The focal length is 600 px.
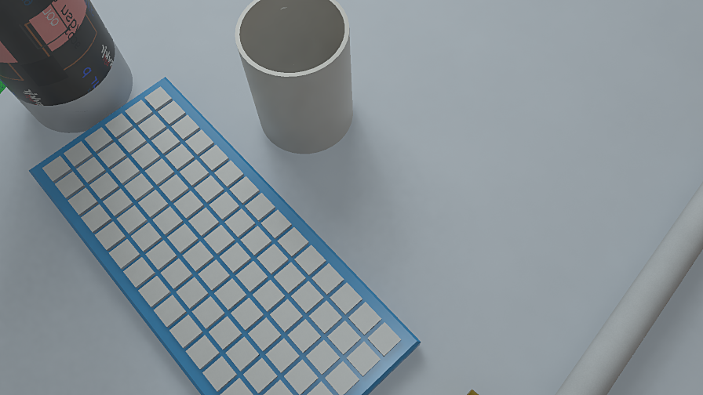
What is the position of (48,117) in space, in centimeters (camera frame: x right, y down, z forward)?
(-24.1, -6.4, 47.3)

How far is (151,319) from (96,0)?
0.320 meters

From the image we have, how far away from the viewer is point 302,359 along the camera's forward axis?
1.301 ft

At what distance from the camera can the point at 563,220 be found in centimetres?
44.9

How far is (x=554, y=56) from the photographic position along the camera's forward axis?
514 mm

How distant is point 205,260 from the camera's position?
16.72 inches

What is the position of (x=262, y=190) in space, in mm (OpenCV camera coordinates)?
(-67, -6, 451)

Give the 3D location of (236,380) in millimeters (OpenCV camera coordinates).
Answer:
(-75, 120, 389)

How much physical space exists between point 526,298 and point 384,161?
14.9 centimetres

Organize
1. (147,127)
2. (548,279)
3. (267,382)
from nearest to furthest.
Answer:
1. (267,382)
2. (548,279)
3. (147,127)

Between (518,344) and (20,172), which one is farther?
(20,172)

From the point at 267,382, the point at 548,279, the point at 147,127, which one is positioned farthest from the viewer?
the point at 147,127

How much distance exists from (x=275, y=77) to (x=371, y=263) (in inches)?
5.93

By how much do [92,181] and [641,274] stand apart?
16.00 inches

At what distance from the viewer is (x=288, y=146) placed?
473 mm

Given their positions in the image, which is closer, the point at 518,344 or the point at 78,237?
the point at 518,344

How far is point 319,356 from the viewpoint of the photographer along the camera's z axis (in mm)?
394

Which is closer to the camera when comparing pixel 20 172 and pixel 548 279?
pixel 548 279

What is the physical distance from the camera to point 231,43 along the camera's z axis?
1.735 feet

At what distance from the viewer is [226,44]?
52.9 centimetres

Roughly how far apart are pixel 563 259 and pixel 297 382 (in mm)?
210

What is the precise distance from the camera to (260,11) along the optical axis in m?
0.423

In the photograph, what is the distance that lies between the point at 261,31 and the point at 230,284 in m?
0.185
